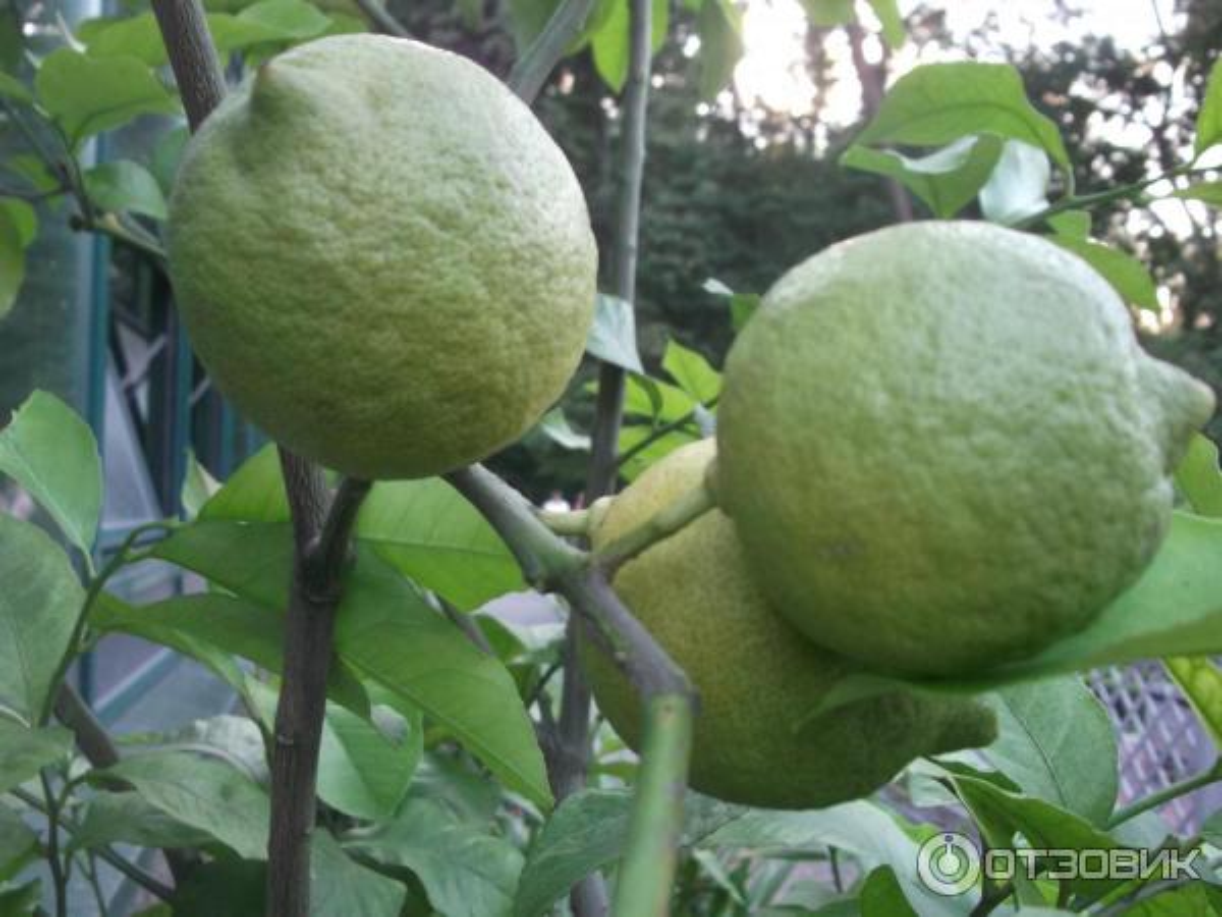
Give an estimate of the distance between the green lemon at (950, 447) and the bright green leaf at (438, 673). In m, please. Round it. 0.16
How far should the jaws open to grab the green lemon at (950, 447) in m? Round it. 0.08
